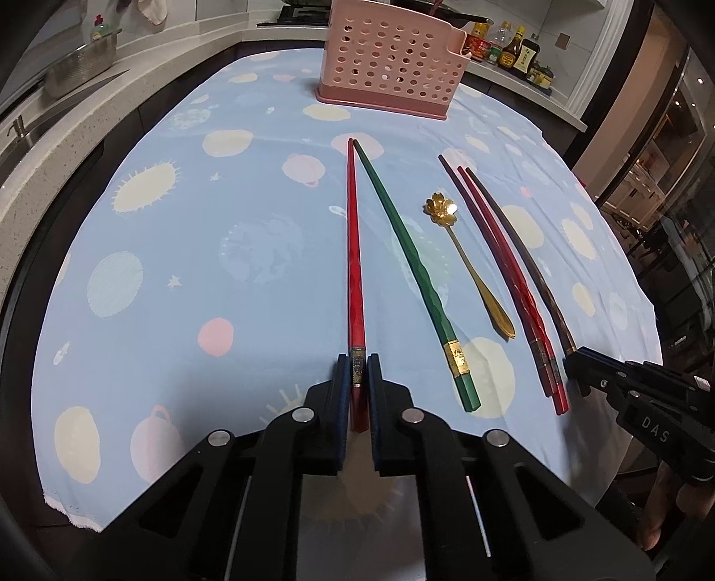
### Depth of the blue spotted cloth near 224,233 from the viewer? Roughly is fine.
Looks like 15 cm.

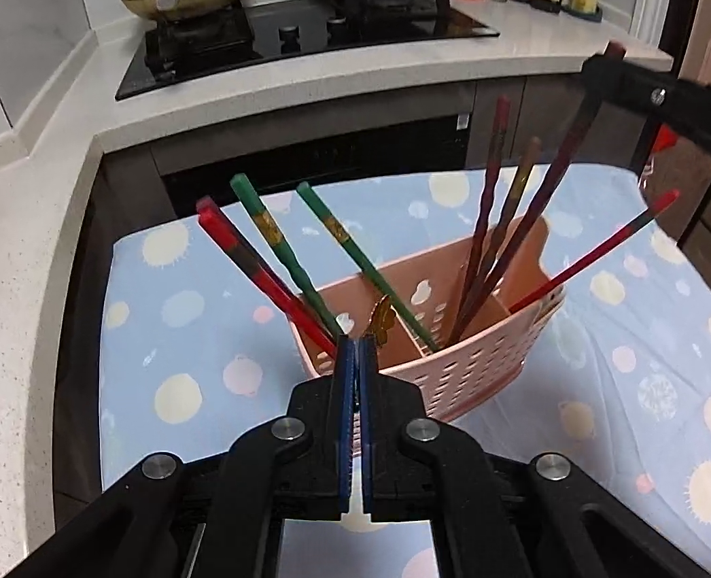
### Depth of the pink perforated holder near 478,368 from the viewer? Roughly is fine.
Looks like 26 cm.

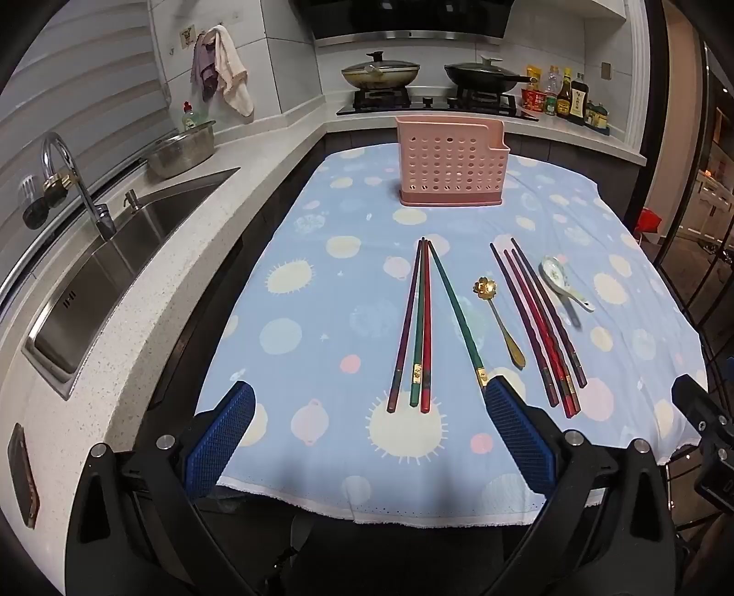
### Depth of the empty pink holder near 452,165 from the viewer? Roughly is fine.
Looks like 39 cm.

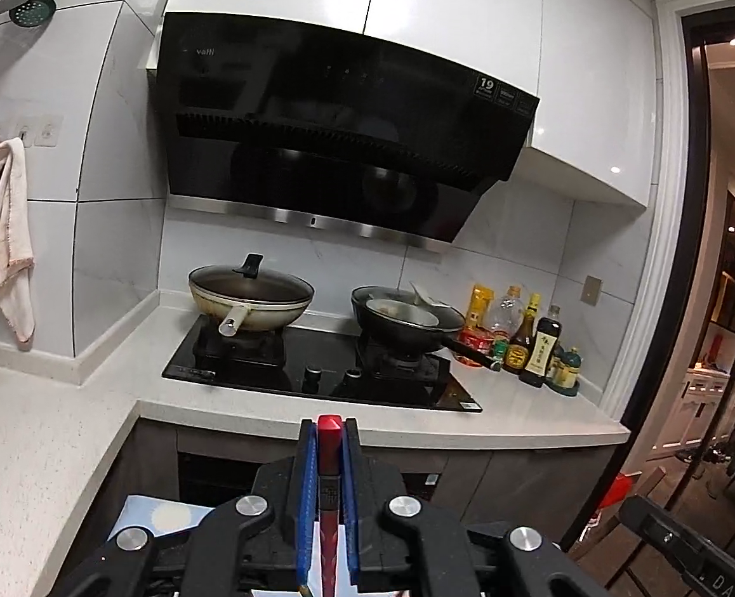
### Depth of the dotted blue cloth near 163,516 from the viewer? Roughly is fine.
Looks like 44 cm.

